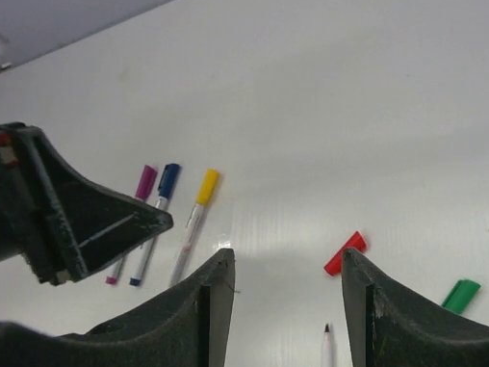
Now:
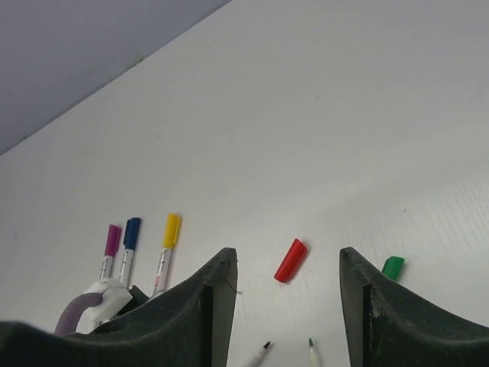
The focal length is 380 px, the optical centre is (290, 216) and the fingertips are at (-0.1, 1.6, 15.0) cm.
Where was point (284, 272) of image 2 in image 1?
[336, 264]
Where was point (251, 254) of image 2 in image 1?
[301, 238]
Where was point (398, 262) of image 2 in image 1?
[472, 287]
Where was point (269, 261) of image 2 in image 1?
[321, 250]
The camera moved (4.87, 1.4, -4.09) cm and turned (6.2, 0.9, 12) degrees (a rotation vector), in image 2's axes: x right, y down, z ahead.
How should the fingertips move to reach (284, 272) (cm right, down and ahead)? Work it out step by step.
Match in image 1: (336, 264)
Lens distortion: small
With the camera's turn undone = (336, 264) rotated by (-6.2, -0.9, -12) degrees = (344, 296)
Disparity in x = 344 - 284 = 60 px
Pixels from centre = 344 - 290 = 54 px
Depth = (focal length × move right - pixels from centre × move ahead) / disparity = (380 × 4.87 - 54 × (-4.09)) / 60 = (1850.6 - (-220.86)) / 60 = 2071.46 / 60 = 34.5 cm
Right of the camera = (x - centre x) × depth / focal length = (284 - 290) × 34.5 / 380 = -0.5 cm
Down from the camera = (y - centre y) × depth / focal length = (272 - 216) × 34.5 / 380 = 5.1 cm
Offset = (right, down, depth) - fingertips = (-0.5, 5.1, 34.5) - (-0.1, 1.6, 15.0) = (-0.4, 3.5, 19.5) cm
Would closing now pinch that exact spot? no
